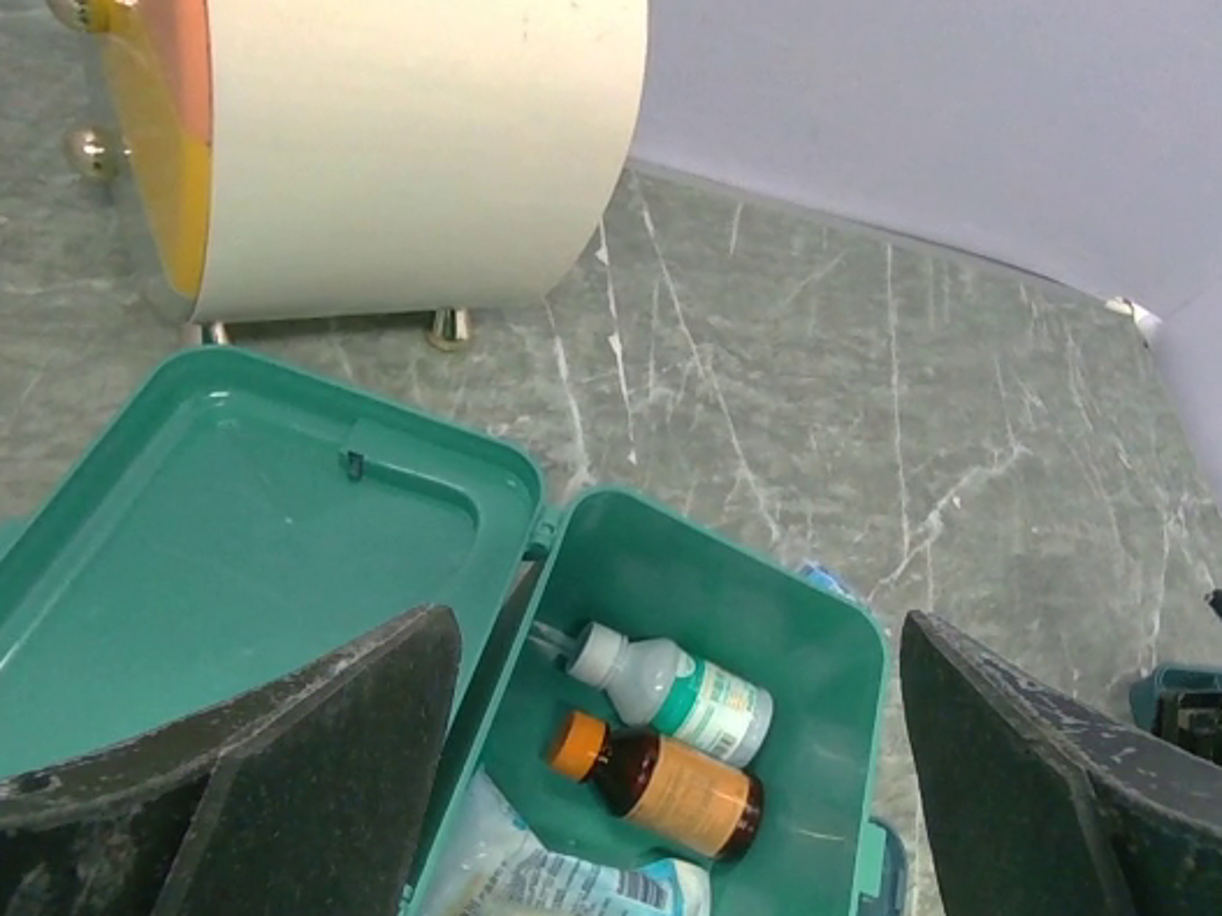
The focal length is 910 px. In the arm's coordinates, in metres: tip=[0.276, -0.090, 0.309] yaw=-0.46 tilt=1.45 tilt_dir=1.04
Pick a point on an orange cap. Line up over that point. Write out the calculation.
Orange cap: at (580, 745)
Where the gripper would land: (382, 906)
Gap right in the image ≈ 0.067 m
Gap up in the image ≈ 0.069 m
Image right, in the arm's axes = (cos(yaw), sin(yaw)) = (cos(-0.46), sin(-0.46)) = (0.896, -0.444)
Image up, in the arm's axes = (-sin(yaw), cos(yaw)) = (0.444, 0.896)
Move = gap right × image right + gap up × image up = 0.067 × (0.896, -0.444) + 0.069 × (0.444, 0.896) = (0.091, 0.032) m
Goal = tip + move = (0.276, -0.090) + (0.091, 0.032) = (0.367, -0.058) m
Length of the move = √(0.091² + 0.032²) = 0.096 m
Lined up before the move (within 0.02 m)? 0.096 ≥ 0.02, so no
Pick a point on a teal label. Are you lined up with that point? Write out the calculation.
Teal label: at (680, 696)
Where the gripper would land: (382, 906)
Gap right in the image ≈ 0.112 m
Gap up in the image ≈ 0.098 m
Image right, in the arm's axes = (cos(yaw), sin(yaw)) = (cos(-0.46), sin(-0.46)) = (0.896, -0.444)
Image up, in the arm's axes = (-sin(yaw), cos(yaw)) = (0.444, 0.896)
Move = gap right × image right + gap up × image up = 0.112 × (0.896, -0.444) + 0.098 × (0.444, 0.896) = (0.144, 0.038) m
Goal = tip + move = (0.276, -0.090) + (0.144, 0.038) = (0.420, -0.052) m
Length of the move = √(0.144² + 0.038²) = 0.149 m
Lined up (within 0.02 m)? 0.149 ≥ 0.02, so no
